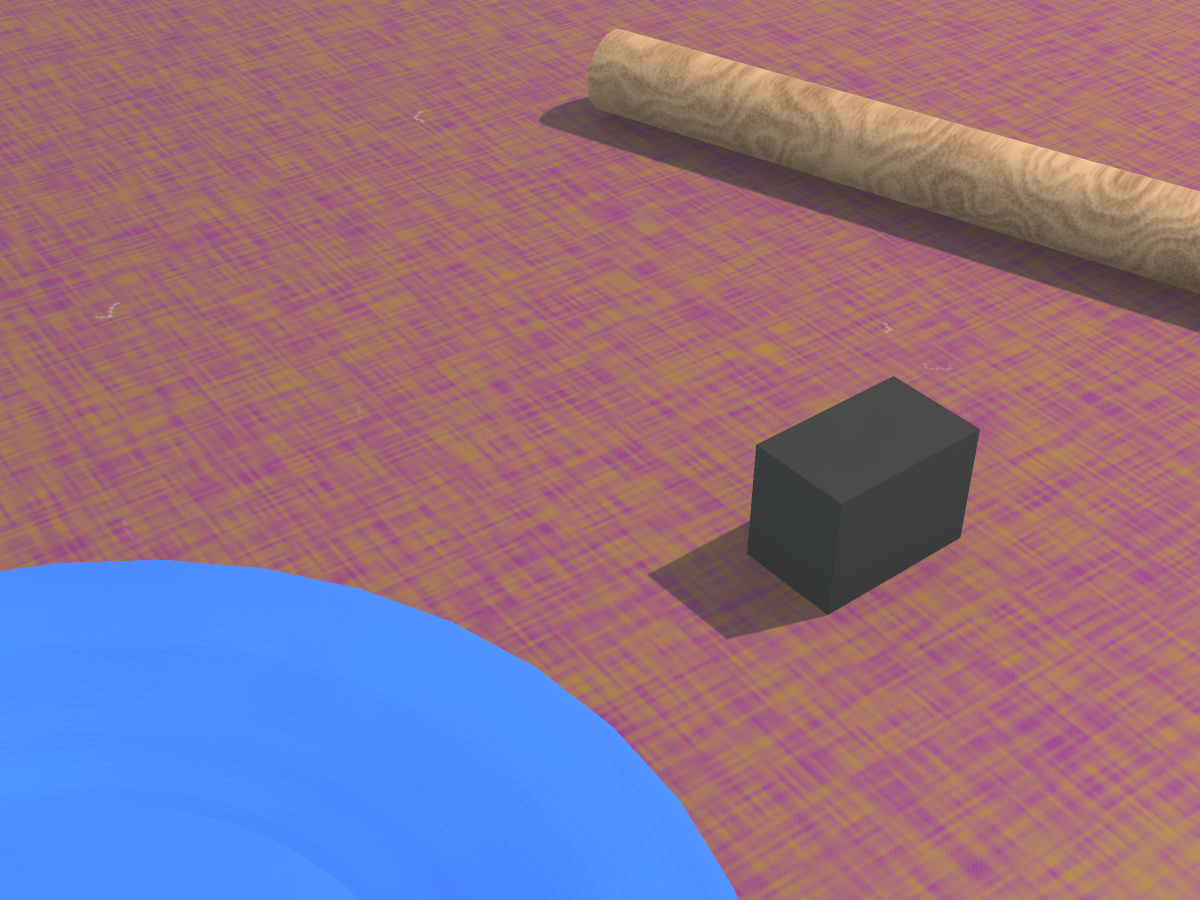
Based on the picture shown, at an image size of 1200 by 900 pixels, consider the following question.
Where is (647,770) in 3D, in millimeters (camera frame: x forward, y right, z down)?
(289, 8, 54)

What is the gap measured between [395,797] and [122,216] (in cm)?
23.7

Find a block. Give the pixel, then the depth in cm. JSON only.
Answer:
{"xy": [860, 492], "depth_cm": 33.2}

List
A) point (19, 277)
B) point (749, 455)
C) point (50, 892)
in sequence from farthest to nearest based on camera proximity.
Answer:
point (19, 277) > point (749, 455) > point (50, 892)

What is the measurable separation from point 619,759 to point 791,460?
79 millimetres

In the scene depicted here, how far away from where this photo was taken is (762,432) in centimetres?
39.6

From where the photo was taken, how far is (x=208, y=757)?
30.4cm

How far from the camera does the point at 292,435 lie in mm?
393

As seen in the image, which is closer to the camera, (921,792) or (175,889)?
(175,889)

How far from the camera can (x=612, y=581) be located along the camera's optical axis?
0.354 meters

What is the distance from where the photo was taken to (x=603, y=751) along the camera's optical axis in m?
0.292

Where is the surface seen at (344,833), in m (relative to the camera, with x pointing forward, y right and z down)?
(0.292, -0.043, 0.065)

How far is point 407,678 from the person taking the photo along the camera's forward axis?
1.015 feet

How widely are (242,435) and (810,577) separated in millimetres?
136

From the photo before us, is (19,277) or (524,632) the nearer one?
(524,632)

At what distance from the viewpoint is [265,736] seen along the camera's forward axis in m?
0.305

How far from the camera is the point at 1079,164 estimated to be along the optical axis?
1.474 ft
